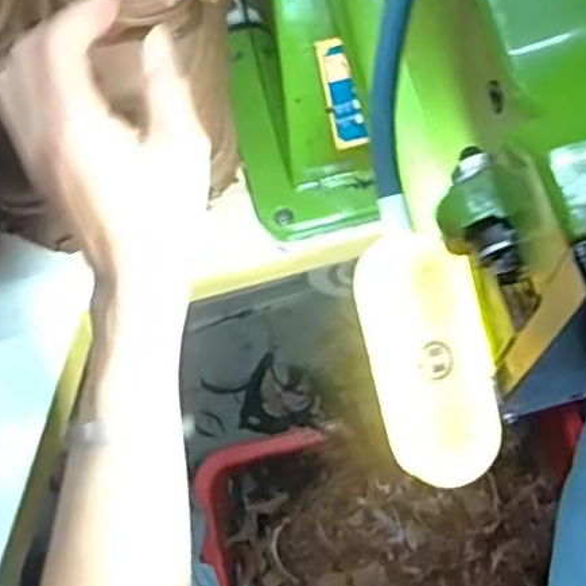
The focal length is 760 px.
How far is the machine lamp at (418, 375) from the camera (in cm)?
23.0
